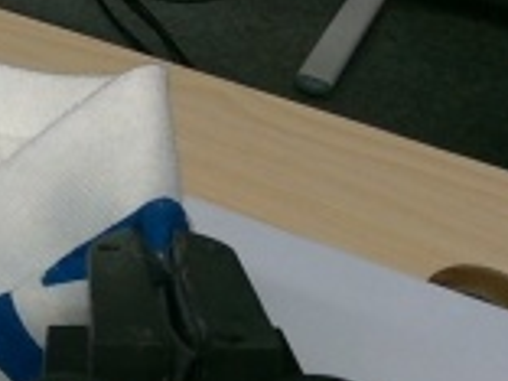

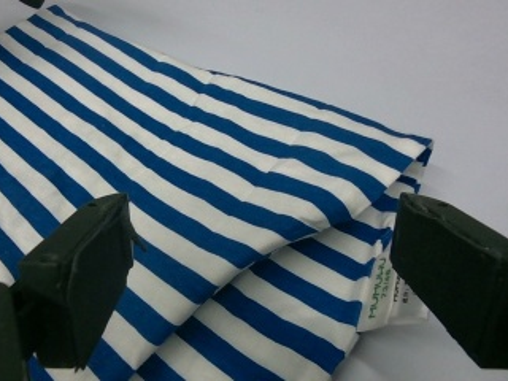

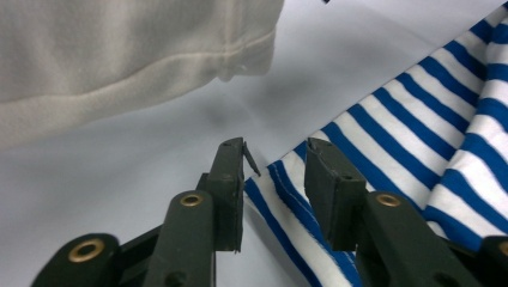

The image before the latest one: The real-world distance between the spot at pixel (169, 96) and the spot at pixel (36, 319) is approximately 6.4 inches.
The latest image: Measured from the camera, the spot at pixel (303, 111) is 5.7 inches away.
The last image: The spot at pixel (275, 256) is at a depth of 4.2 inches.
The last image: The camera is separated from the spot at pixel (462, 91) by 5.6 inches.
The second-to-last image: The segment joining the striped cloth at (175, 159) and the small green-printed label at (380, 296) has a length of 4.4 inches.
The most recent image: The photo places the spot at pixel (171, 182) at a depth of 5.1 inches.
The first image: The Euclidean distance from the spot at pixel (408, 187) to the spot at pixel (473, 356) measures 4.0 inches.
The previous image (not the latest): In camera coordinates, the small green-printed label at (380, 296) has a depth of 4.9 inches.
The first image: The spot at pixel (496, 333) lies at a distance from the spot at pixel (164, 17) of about 52.1 inches.
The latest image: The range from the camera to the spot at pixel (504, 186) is 4.2 inches.
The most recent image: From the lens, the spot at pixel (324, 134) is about 5.3 inches away.
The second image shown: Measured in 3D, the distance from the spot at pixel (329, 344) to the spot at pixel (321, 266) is 1.3 inches.
